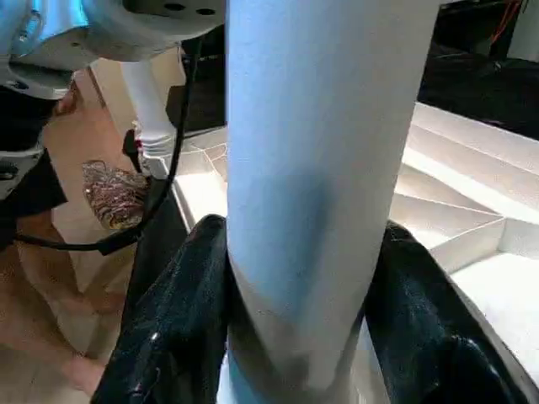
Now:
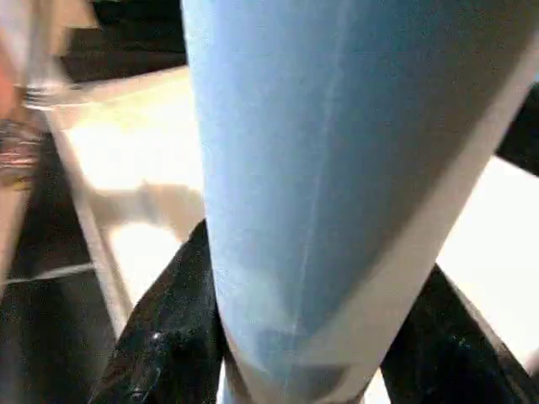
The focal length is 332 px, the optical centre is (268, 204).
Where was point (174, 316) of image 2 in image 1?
on the gripper
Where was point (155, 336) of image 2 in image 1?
on the gripper
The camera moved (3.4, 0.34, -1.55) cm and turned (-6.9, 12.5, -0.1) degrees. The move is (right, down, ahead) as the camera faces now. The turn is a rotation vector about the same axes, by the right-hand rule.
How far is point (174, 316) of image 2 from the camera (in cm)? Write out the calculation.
In image 1: it moves with the camera, so can't triangulate
Depth ≈ 6.5 cm
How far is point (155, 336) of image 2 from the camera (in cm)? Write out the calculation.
In image 1: it moves with the camera, so can't triangulate
Depth ≈ 6.1 cm
